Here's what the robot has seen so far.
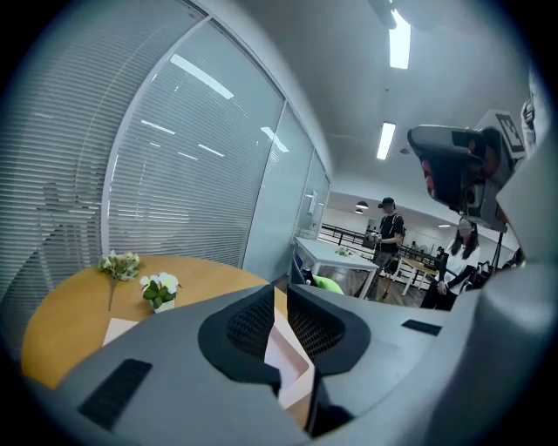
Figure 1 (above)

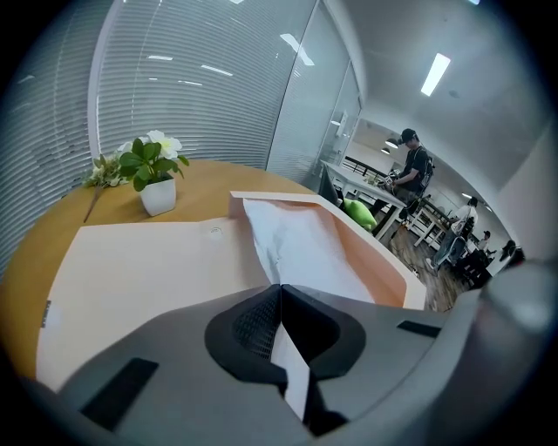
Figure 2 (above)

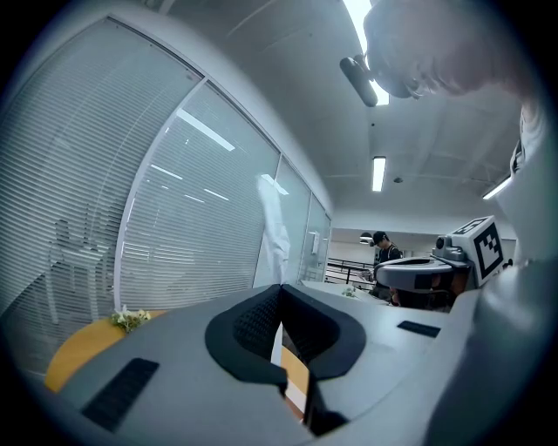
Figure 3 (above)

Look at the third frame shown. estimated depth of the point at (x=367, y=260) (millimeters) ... 5615
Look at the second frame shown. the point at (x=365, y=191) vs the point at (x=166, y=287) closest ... point at (x=166, y=287)
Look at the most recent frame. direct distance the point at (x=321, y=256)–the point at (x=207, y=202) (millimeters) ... 3199
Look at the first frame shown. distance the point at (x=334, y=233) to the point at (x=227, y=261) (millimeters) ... 4546
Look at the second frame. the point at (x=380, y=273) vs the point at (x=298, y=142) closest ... point at (x=380, y=273)
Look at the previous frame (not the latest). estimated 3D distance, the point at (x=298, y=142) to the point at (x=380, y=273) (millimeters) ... 1513
